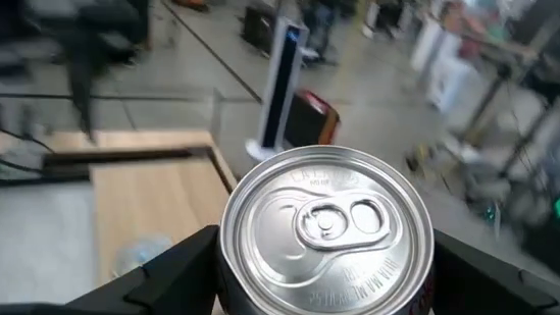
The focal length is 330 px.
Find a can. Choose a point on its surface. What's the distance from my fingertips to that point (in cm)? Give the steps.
Where the fingertips would meet: pixel (322, 241), depth ≈ 10.9 cm
Can: pixel (324, 254), depth ≈ 8.8 cm
Forward = object depth - fingertip depth = 8.8 - 10.9 = -2.1 cm
Right of the fingertips ≈ -0.1 cm
Down from the fingertips ≈ 0.0 cm
Total distance = sqrt(forward^2 + right^2 + down^2) = sqrt((-2.1)^2 + (-0.1)^2 + 0.0^2) = 2.1 cm
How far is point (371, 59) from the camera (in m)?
5.110
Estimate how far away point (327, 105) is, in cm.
244.7
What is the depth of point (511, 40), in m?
2.621
